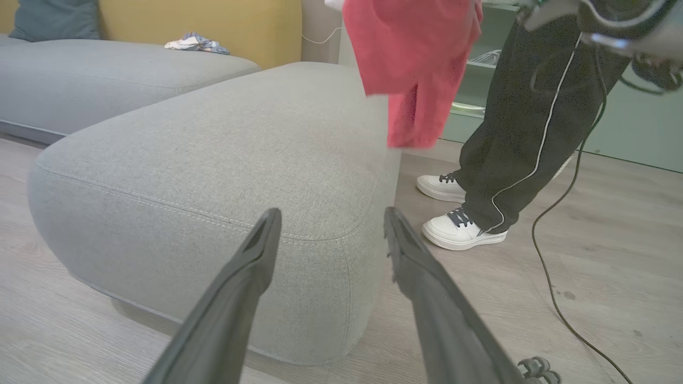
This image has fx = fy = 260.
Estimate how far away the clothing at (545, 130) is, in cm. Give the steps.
Physical span ≈ 22.2 cm
Opposite edges: (486, 107), (579, 144)
Apparent span = √((579 - 486)² + (144 - 107)²) = 100 px
Distance from the camera = focal length · physical span / apparent span = 260 · 22.2 / 100 = 57.7 cm
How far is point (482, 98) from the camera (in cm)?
153.1
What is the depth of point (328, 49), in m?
1.41
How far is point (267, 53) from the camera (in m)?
1.23
